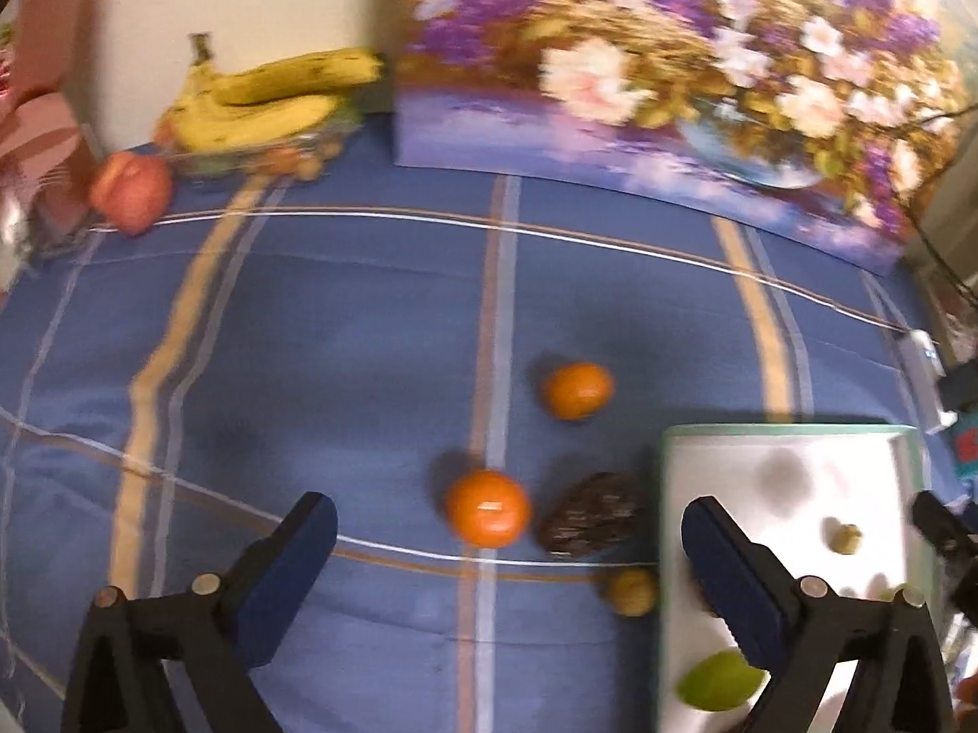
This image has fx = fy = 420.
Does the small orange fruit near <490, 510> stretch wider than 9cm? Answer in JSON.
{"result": false}

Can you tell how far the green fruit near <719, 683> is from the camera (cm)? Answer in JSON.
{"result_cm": 14.9}

